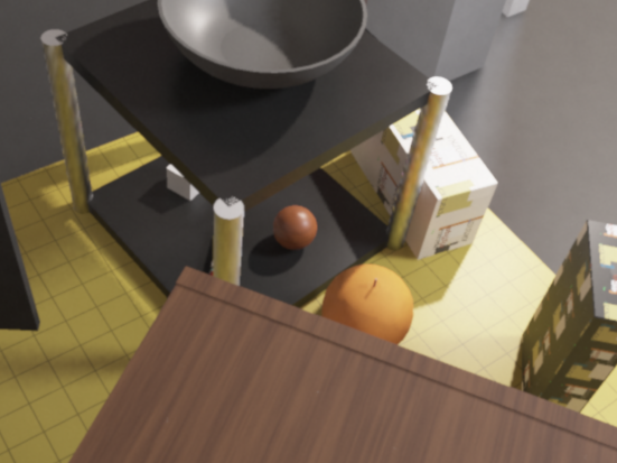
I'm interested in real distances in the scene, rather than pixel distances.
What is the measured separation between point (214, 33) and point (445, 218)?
11.09 inches

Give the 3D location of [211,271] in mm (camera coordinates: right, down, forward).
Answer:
(-91, 38, 769)

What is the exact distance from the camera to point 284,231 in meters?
0.782

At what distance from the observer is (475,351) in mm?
775

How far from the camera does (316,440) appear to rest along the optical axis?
378 millimetres

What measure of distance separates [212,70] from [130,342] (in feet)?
0.891

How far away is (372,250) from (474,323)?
123 millimetres

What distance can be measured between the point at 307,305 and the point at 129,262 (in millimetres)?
179

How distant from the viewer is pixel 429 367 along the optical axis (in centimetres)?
40.8

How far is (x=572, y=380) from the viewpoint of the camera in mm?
664

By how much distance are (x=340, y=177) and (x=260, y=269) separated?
0.167 meters

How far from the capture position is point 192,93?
65.0cm

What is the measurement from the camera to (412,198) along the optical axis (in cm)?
78.1

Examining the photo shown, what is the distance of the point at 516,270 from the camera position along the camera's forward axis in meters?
0.842

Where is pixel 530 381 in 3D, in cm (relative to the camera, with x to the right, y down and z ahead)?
(19.8, 13.4, 73.1)

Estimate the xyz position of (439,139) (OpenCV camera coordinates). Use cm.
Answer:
(13.0, -9.1, 81.7)

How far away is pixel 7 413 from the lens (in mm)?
690
